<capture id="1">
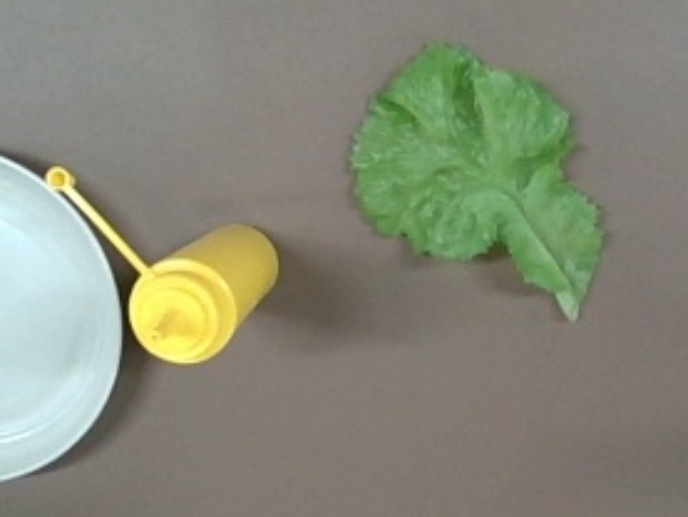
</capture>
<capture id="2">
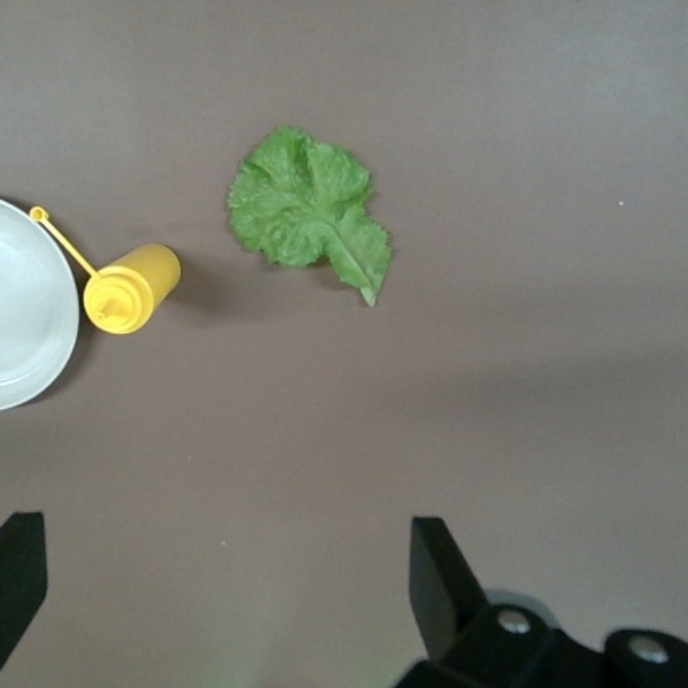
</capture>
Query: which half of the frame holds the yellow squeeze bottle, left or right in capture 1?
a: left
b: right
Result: a: left
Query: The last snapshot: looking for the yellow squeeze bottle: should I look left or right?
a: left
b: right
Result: a: left
